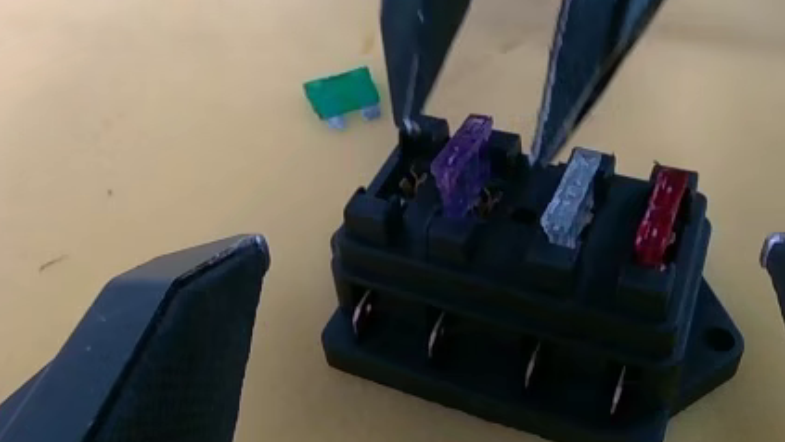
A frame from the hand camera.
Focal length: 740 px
If the green fuse at <342, 95> is nudged a bit to the right in the camera view, does the horizontal gap between it and the purple fuse at <463, 162> shrink?

Yes

If the green fuse at <342, 95> tows the purple fuse at <463, 162> behind it, which way is the pair heading in the image, left or right?

Left

If the two were slid sideways, each keeping its distance from the camera, until they overlapped in the picture, which of the purple fuse at <463, 162> or the green fuse at <342, 95> would be on top?

The purple fuse

